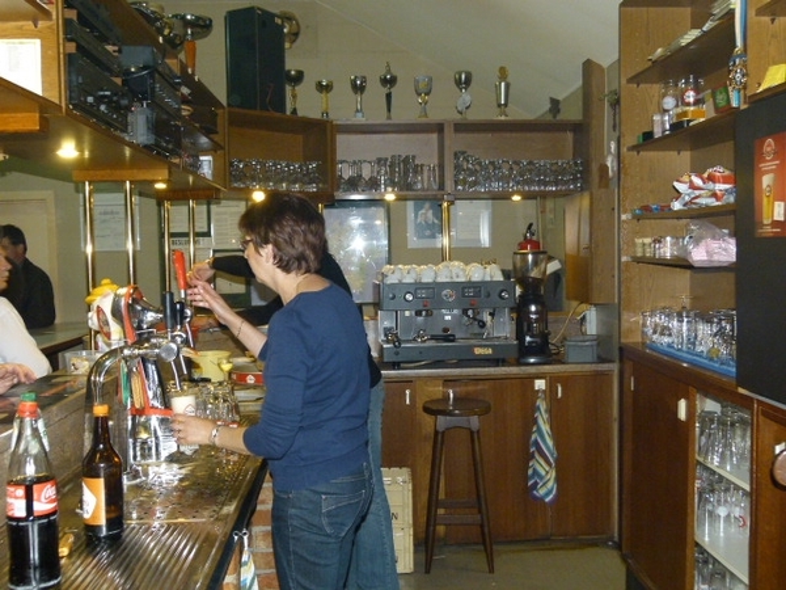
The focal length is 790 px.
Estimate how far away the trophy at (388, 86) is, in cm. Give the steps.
Opposite edges: (388, 62), (388, 119)
Actual span: about 31.7 cm
Apparent span = 119 - 62 = 57 px
Distance from the camera = focal length * actual span / apparent span = 790 * 31.7 / 57 = 439.4 cm
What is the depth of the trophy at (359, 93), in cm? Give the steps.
Opposite edges: (358, 74), (358, 118)
Actual span: about 24.0 cm
Apparent span = 118 - 74 = 44 px
Distance from the camera = focal length * actual span / apparent span = 790 * 24.0 / 44 = 430.9 cm
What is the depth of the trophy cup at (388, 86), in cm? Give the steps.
Opposite edges: (388, 61), (388, 119)
Actual span: about 31.9 cm
Apparent span = 119 - 61 = 58 px
Distance from the camera = focal length * actual span / apparent span = 790 * 31.9 / 58 = 434.5 cm
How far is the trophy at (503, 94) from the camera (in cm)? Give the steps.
Opposite edges: (503, 65), (503, 117)
Actual span: about 29.1 cm
Apparent span = 117 - 65 = 52 px
Distance from the camera = focal length * actual span / apparent span = 790 * 29.1 / 52 = 442.1 cm
